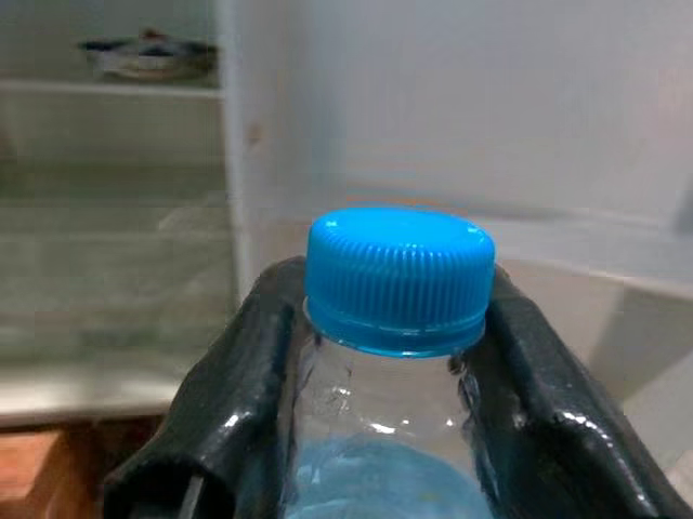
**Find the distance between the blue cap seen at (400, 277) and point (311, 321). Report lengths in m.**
They're about 0.018 meters apart.

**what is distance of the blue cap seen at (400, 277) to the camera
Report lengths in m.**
0.061 meters, roughly.

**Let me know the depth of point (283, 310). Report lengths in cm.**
About 7.0 centimeters from the camera.

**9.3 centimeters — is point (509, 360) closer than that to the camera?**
yes

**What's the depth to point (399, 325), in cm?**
Its depth is about 6.3 centimeters.

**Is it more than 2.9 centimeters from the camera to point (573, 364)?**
yes

